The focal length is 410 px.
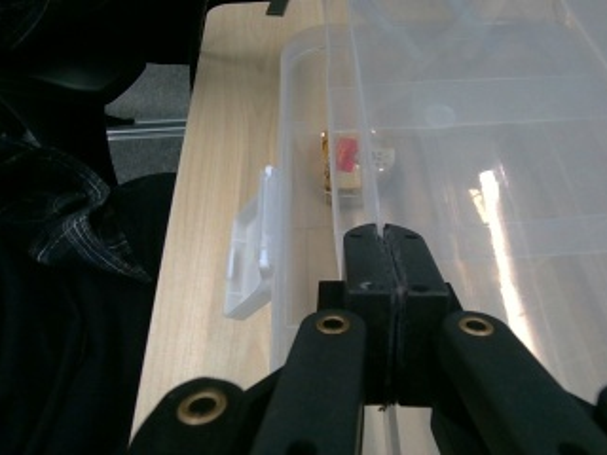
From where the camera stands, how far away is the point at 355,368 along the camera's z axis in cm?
6.0

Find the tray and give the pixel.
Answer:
(361, 143)

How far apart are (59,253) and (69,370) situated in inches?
3.79

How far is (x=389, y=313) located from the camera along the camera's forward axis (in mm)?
78

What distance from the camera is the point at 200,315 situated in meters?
0.285

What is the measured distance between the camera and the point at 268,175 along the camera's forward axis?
221mm

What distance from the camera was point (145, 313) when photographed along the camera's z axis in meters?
0.353

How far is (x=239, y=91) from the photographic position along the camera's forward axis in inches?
16.86

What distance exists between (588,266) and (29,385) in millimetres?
364

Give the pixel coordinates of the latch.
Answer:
(251, 256)

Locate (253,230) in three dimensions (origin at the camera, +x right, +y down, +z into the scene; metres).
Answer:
(-0.030, 0.002, 0.252)

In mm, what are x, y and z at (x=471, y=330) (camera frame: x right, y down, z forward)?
(28, 17, 67)

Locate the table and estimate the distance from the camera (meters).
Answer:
(222, 114), 0.408 meters

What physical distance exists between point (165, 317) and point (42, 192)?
23.2cm

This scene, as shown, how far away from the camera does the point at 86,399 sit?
1.026ft

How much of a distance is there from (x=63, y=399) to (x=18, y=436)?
3.2 centimetres

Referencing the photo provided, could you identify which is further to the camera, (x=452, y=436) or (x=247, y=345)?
(x=247, y=345)

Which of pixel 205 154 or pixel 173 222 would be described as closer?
pixel 173 222

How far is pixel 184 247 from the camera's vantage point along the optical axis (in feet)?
1.048

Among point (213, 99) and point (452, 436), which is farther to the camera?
point (213, 99)
